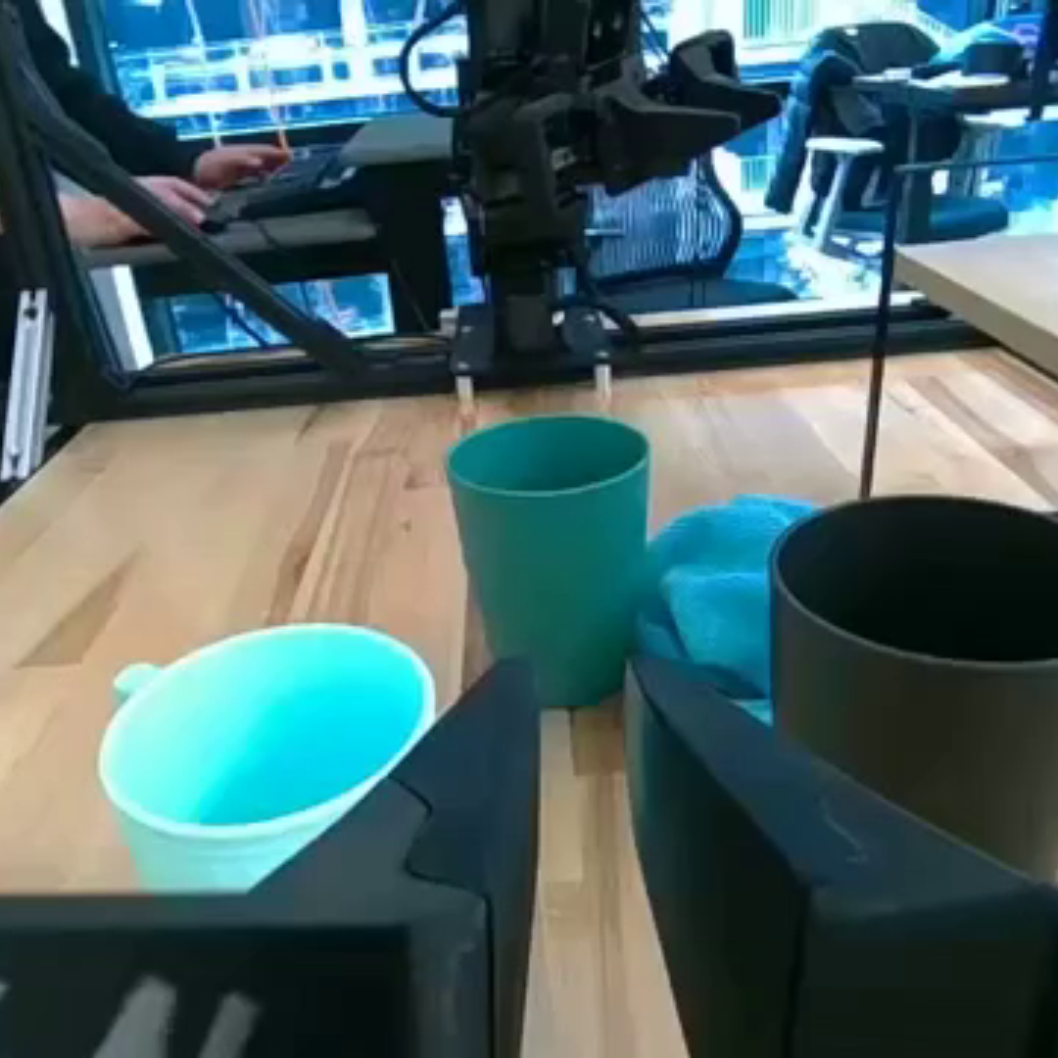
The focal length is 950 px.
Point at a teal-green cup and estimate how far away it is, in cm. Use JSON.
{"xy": [562, 618], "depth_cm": 35.7}
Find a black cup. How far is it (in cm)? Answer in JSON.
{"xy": [956, 606], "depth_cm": 24.1}
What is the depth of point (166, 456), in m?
0.682
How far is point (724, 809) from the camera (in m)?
0.072
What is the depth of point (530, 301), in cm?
73.2
